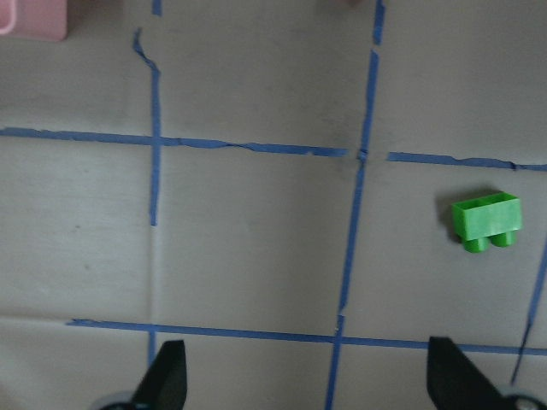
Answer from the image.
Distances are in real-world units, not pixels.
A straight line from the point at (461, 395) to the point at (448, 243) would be 0.392 m long.
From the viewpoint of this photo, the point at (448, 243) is 0.480 m away.
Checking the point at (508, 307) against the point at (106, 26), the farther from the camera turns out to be the point at (508, 307).
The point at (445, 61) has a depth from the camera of 0.433 m.
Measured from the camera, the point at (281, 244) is 0.484 m away.
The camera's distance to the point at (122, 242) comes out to 0.485 m.
